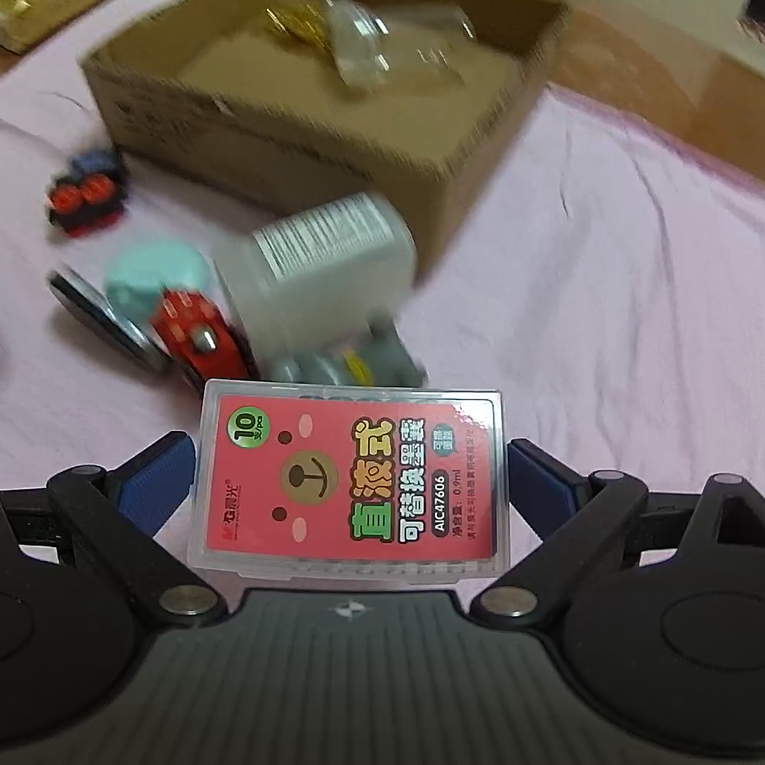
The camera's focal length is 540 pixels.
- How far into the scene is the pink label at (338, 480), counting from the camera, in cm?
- 12.9 centimeters
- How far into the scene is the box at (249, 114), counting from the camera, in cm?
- 25.3 centimeters
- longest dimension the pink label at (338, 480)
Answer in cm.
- 7.0 centimeters
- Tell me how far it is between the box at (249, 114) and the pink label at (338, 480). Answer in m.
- 0.193 meters
